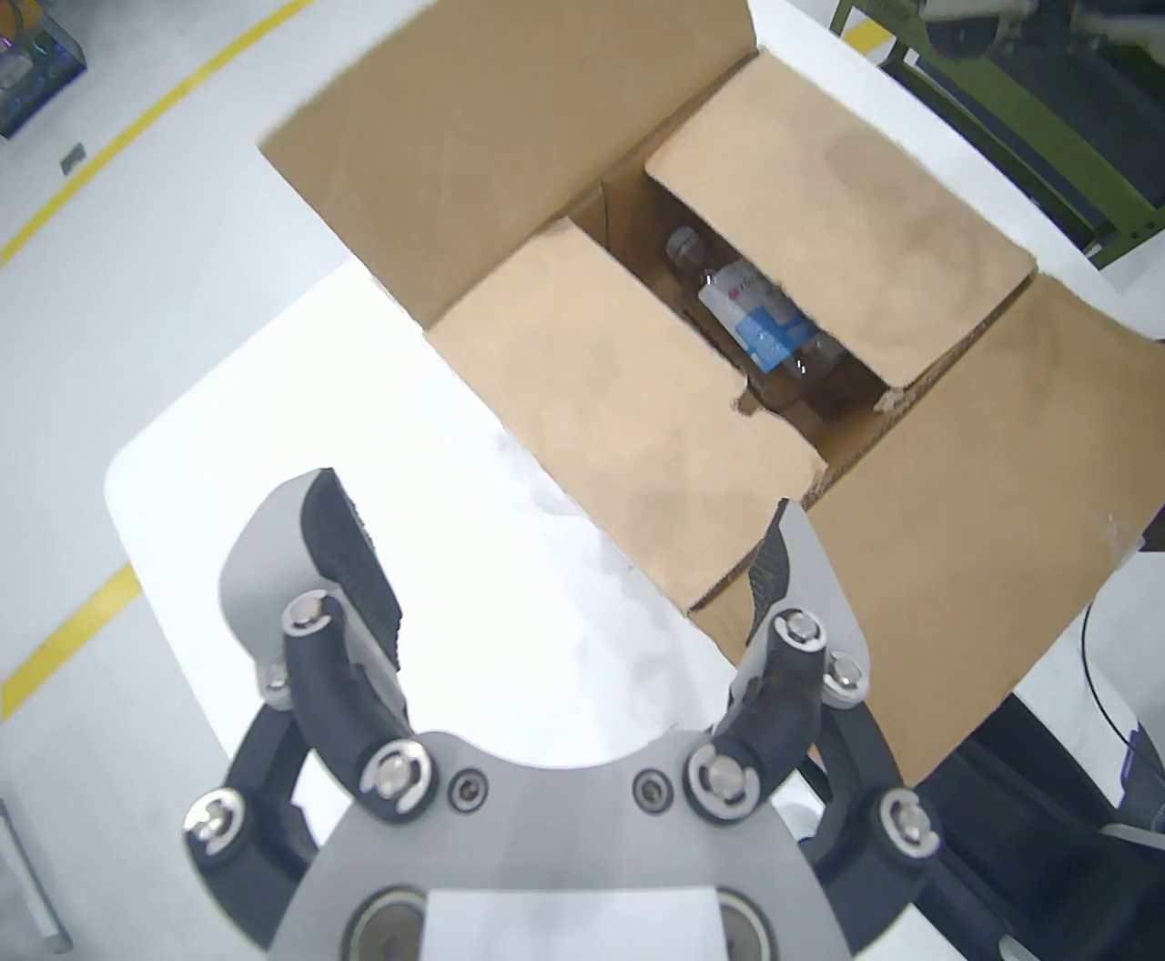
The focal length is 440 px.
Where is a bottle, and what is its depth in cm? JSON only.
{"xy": [786, 348], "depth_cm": 34.0}
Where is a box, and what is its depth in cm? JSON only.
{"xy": [507, 161], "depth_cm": 25.1}
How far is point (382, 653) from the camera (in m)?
0.091
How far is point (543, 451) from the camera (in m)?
0.257
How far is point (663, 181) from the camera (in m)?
0.275
